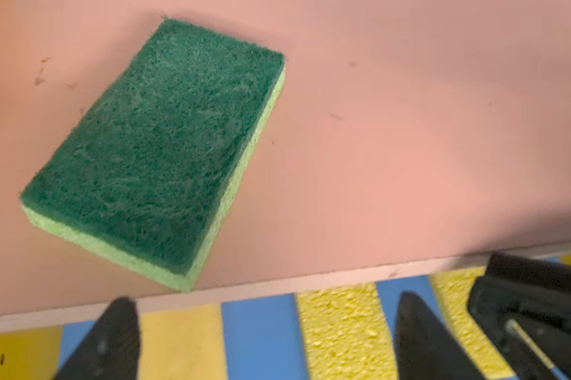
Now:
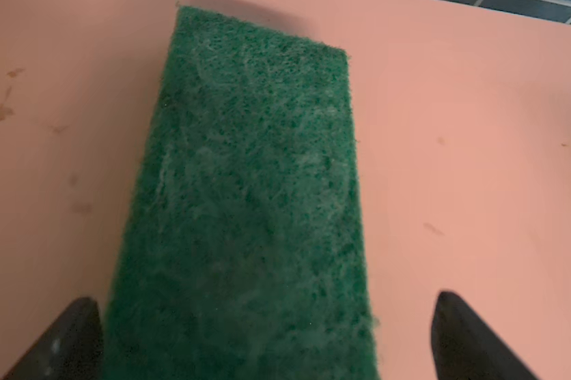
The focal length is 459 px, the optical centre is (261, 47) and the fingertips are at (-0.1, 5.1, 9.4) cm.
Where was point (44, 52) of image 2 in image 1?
[63, 48]
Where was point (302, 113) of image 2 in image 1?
[222, 87]
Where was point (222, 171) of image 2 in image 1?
[146, 111]
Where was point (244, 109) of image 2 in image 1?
[179, 80]
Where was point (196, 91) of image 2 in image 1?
[152, 67]
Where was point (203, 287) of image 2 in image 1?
[102, 167]
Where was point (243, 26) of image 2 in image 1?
[205, 32]
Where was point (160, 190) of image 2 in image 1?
[99, 113]
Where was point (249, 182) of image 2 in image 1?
[160, 120]
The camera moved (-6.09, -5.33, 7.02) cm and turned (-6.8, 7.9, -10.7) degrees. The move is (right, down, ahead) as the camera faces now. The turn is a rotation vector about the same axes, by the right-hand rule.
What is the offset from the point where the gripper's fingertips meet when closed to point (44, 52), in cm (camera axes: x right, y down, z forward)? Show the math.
Match in image 1: (63, 48)
Lens distortion: small
Corrected for the turn = (63, 48) rotated by (6.8, -7.9, 10.7) degrees = (-11, -55)
Shift in y = -55 - 52 = -107 px
Pixels from centre = -55 - 47 = -102 px
Depth = (focal length · move down - pixels from centre · move ahead) / shift = (459 · (-5.33) - (-102) · 7.02) / (-107) = (-2446.47 - (-716.04)) / (-107) = -1730.43 / (-107) = 16.2 cm
Right of the camera = (x - centre x) · depth / focal length = (44 - 261) · 16.2 / 459 = -7.7 cm
Down from the camera = (y - centre y) · depth / focal length = (52 - 47) · 16.2 / 459 = 0.2 cm
From the fingertips = (right, down, depth) - fingertips = (-7.7, 0.2, 16.2) - (-0.1, 5.1, 9.4) = (-7.6, -4.9, 6.8) cm
Between the fingers? no
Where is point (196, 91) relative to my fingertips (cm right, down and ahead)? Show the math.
Match in image 1: (152, 67)
Lens distortion: small
Corrected for the turn = (152, 67) rotated by (6.8, -7.9, 10.7) degrees = (85, -15)
Shift in x = 85 - 196 = -111 px
Pixels from centre = 85 - 261 = -176 px
Depth = (focal length · move right - pixels from centre · move ahead) / shift = (459 · (-6.09) - (-176) · 7.02) / (-111) = (-2795.31 - (-1235.52)) / (-111) = -1559.79 / (-111) = 14.1 cm
Right of the camera ≈ -2.0 cm
Down from the camera ≈ 1.2 cm
From the fingertips = (right, down, depth) - fingertips = (-2.0, 1.2, 14.1) - (-0.1, 5.1, 9.4) = (-1.9, -3.9, 4.7) cm
Between the fingers? no
